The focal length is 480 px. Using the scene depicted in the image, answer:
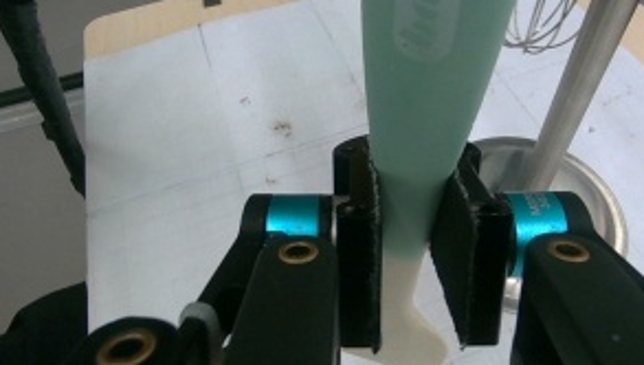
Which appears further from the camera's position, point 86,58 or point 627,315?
point 86,58

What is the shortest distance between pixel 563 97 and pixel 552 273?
204 mm

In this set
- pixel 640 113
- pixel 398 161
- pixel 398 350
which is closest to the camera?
pixel 398 161

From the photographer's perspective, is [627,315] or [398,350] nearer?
[627,315]

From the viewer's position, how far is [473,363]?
29.5 centimetres

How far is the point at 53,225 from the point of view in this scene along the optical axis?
1.13 m

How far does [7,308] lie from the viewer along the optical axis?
1034 mm

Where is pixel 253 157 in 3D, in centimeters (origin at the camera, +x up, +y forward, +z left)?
(2.2, 40.6, 5.6)

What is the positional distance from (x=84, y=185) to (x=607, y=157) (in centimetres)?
42.9

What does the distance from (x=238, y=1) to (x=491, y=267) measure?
53.4cm

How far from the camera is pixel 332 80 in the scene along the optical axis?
0.45m

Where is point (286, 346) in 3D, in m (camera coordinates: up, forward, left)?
(-0.018, 0.053, 0.004)

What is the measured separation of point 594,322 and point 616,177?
0.36 meters

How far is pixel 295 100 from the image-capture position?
0.44 meters

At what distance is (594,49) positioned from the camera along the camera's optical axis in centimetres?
20.4

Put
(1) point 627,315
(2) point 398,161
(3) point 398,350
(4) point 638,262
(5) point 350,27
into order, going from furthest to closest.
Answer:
(5) point 350,27 → (4) point 638,262 → (3) point 398,350 → (2) point 398,161 → (1) point 627,315

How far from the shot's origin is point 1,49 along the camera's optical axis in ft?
4.99

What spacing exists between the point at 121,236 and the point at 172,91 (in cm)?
15.4

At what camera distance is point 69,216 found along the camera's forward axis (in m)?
1.14

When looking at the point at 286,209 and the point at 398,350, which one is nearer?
the point at 286,209

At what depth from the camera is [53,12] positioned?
5.304ft

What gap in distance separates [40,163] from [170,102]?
38.16 inches

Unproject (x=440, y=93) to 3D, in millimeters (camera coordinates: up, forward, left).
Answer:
(13, 71, -18)
